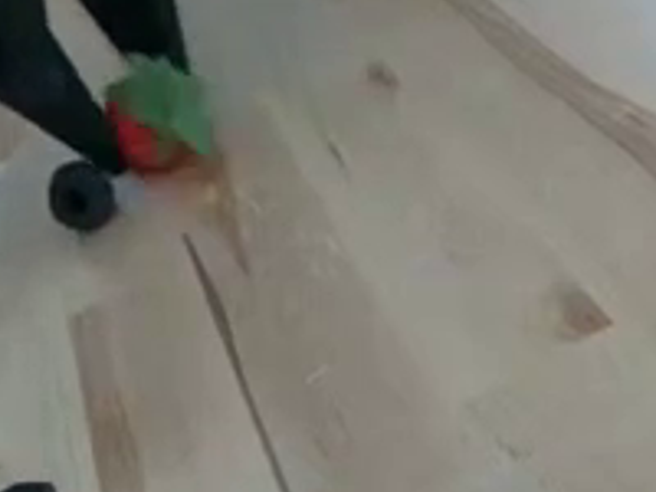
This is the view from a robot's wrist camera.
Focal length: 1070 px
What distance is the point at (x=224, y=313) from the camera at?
31.3 centimetres
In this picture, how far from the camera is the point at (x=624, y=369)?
24.4 centimetres
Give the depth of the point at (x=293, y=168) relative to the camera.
35.8 centimetres
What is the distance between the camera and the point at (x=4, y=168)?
43.8 centimetres
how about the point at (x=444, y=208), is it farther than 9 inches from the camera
Yes
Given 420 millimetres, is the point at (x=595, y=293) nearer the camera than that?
Yes
